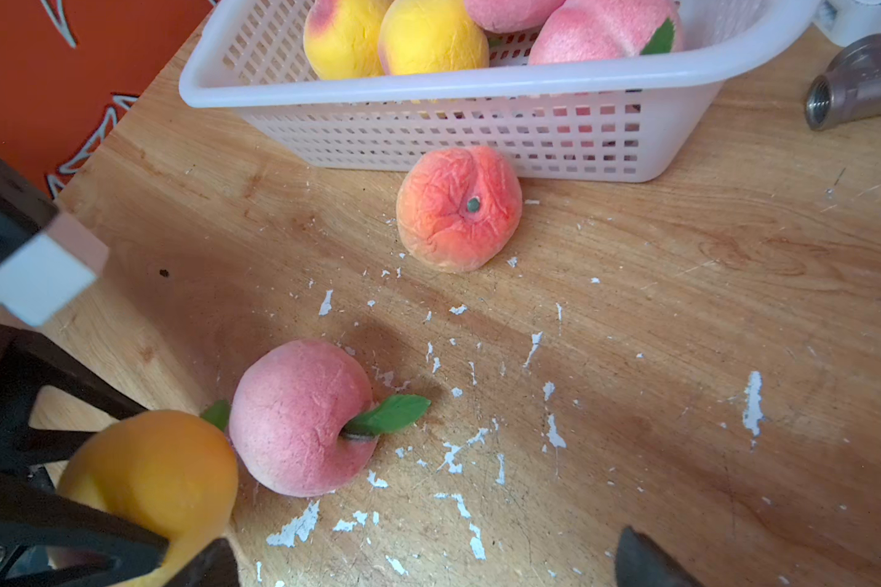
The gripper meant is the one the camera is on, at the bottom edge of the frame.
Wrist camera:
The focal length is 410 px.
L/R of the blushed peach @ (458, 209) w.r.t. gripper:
right
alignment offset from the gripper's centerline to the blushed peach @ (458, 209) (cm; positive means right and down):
(1, -4)
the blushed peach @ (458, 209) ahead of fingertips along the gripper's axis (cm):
16
